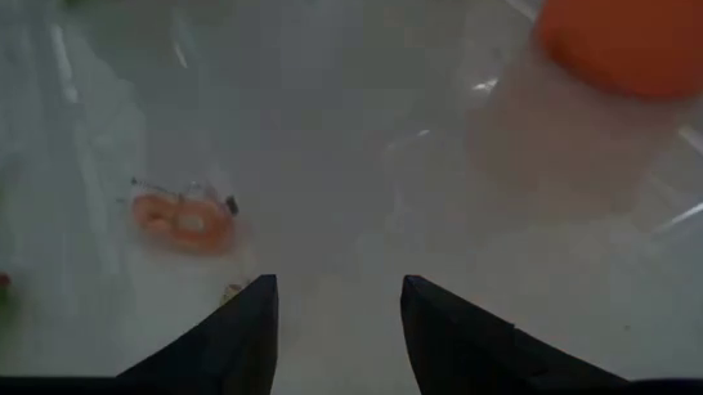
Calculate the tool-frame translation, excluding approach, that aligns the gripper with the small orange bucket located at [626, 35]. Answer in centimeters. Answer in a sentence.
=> To line the gripper up with the small orange bucket located at [626, 35] in its own frame, it should move 16 cm right and 7 cm up.
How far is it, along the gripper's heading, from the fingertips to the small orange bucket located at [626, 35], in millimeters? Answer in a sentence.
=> Depth-wise, along the approach, the small orange bucket located at [626, 35] lies in front of the fingers by 142 mm.
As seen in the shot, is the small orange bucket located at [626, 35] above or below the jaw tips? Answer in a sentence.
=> The small orange bucket located at [626, 35] appears above the jaw tips in the shot.
